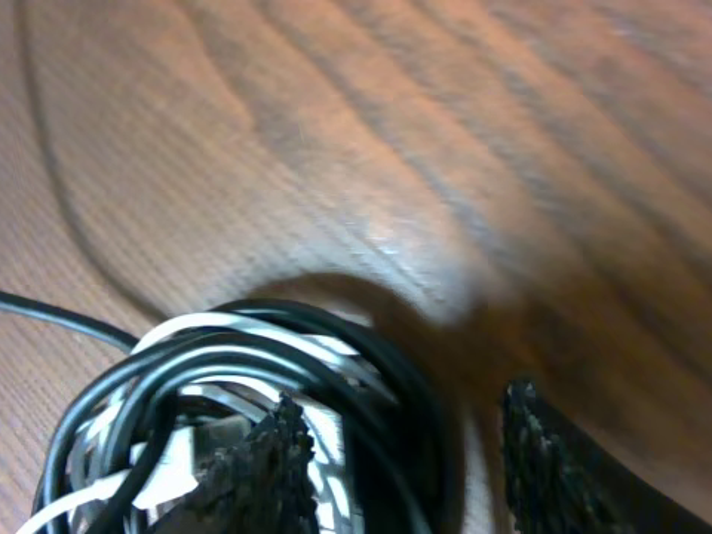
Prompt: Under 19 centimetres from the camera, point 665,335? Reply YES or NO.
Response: YES.

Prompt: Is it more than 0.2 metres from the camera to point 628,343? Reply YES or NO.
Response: NO.

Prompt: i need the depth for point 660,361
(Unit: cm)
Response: 9.2

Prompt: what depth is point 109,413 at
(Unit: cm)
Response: 12.0

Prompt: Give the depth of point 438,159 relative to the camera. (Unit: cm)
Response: 10.5

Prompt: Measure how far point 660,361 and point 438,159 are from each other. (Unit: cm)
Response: 6.2

